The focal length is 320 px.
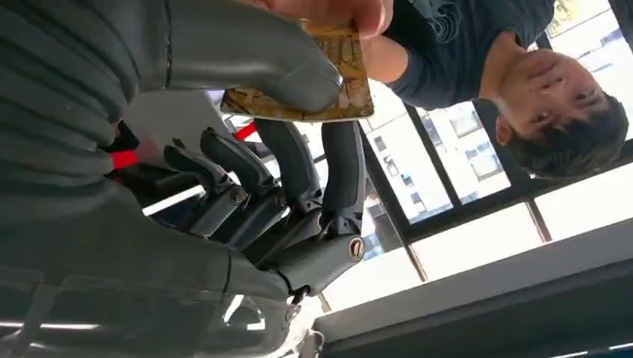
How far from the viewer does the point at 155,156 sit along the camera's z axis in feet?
2.618

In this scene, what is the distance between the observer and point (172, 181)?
2.383ft

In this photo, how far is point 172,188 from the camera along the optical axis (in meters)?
0.717

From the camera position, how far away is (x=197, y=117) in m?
0.865
